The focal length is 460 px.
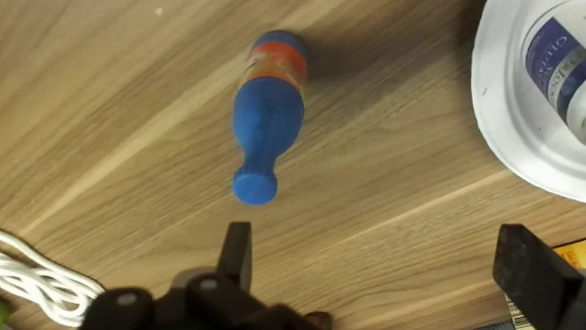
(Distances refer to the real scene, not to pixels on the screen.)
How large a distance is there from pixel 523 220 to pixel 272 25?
0.730 feet

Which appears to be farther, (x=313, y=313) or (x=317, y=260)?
(x=313, y=313)

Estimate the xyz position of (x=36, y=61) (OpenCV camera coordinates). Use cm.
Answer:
(-15.3, -6.2, 27.3)

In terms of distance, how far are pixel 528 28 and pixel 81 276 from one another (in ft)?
1.303

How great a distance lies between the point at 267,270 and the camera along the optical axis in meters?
0.388

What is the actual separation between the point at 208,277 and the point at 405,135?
0.656 ft

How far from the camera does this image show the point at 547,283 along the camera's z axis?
129 millimetres

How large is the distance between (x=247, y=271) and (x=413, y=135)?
7.16 inches

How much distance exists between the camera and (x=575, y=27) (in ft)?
0.677

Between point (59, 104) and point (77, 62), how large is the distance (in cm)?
3.7

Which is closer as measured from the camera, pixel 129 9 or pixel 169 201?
pixel 129 9

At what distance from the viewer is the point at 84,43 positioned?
0.263 metres

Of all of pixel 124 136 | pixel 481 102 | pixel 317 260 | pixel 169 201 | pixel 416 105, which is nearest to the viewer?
pixel 481 102

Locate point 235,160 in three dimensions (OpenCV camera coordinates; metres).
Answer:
(-0.039, -0.003, 0.311)

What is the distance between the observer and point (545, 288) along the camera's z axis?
130 mm

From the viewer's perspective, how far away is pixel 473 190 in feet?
1.020

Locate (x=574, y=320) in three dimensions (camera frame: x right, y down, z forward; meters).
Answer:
(0.057, 0.032, 0.093)

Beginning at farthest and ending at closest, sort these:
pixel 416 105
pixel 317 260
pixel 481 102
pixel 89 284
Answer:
1. pixel 89 284
2. pixel 317 260
3. pixel 416 105
4. pixel 481 102

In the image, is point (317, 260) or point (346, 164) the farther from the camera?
point (317, 260)

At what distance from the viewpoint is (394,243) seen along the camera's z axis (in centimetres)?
35.4

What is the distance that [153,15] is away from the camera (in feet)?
0.816

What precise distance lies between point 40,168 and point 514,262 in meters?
0.315

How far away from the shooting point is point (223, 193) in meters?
0.333
